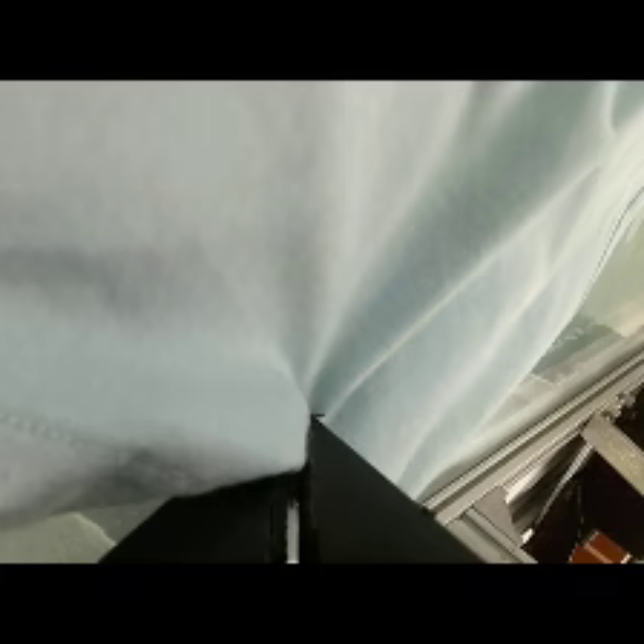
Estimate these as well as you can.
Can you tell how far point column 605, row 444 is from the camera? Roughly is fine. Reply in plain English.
In camera coordinates, point column 605, row 444 has a depth of 18 inches.
